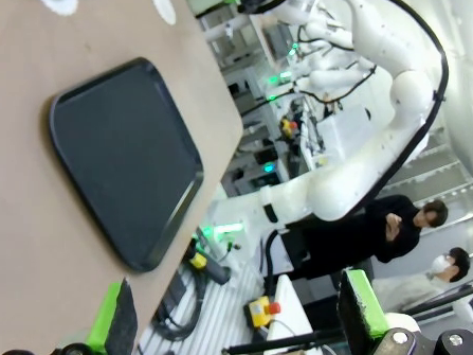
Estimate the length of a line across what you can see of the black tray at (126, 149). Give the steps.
Physical size ≈ 26.4 cm
Opposite edges: (91, 81), (172, 239)
Size in pixels = sqrt((172 - 91)^2 + (239 - 81)^2) = 178 px
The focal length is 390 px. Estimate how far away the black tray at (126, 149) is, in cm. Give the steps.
Distance from the camera = focal length * physical size / size in pixels = 390 * 26.4 / 178 = 57.8 cm
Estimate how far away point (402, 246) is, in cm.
225.6
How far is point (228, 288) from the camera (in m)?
1.030
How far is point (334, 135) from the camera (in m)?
2.504
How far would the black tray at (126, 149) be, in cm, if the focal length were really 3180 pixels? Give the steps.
Distance from the camera = focal length * physical size / size in pixels = 3180 * 26.4 / 178 = 471.6 cm
